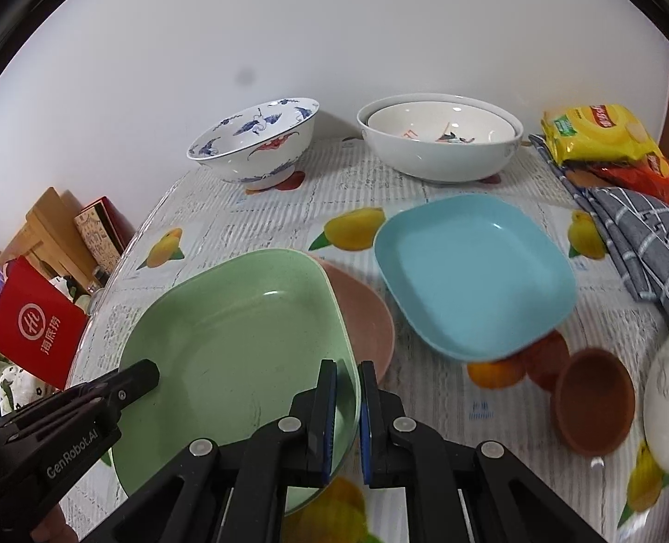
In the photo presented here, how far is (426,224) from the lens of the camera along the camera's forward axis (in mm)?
233

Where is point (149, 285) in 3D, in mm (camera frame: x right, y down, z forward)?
(-217, 11, 283)

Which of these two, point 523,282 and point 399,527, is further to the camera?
point 523,282

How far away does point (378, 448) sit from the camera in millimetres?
66

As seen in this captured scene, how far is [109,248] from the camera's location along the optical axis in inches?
22.85

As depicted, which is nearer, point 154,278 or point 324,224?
point 324,224

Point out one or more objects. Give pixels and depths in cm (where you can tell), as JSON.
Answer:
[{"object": "white bowl", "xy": [438, 139]}, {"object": "crane-painted bowl", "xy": [258, 144], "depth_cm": 26.6}, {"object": "pink plate", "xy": [369, 324], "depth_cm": 16.9}, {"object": "green plate", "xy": [230, 352], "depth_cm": 15.5}]

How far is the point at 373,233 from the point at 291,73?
0.303 m

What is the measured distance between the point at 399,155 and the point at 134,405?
300mm

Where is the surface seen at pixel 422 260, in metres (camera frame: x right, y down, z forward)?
(0.070, -0.009, 0.221)

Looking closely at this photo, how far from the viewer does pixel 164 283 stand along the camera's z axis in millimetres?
276

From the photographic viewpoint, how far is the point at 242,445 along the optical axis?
0.223 ft

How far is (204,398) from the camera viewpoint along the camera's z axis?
142mm

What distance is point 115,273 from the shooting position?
0.321 meters

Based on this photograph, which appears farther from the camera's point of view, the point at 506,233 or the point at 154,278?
the point at 154,278

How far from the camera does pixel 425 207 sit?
22.9cm

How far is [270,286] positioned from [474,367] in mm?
141

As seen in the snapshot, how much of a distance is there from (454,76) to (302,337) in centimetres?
41.4
